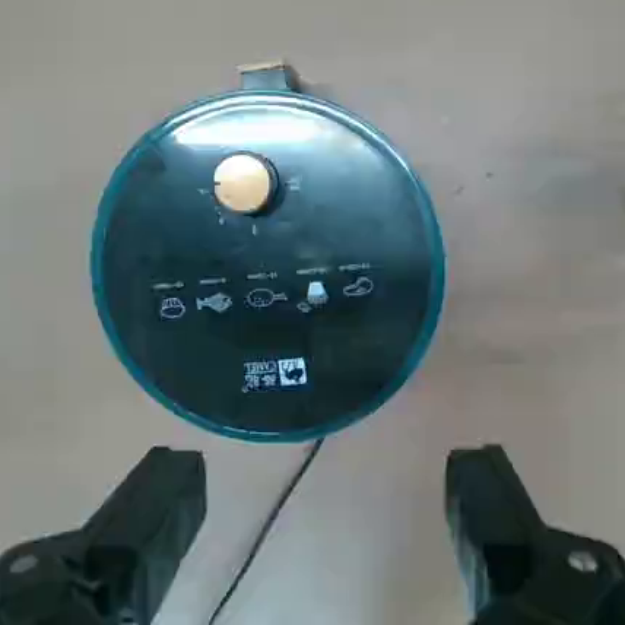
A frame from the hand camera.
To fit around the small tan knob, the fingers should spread 32 mm.
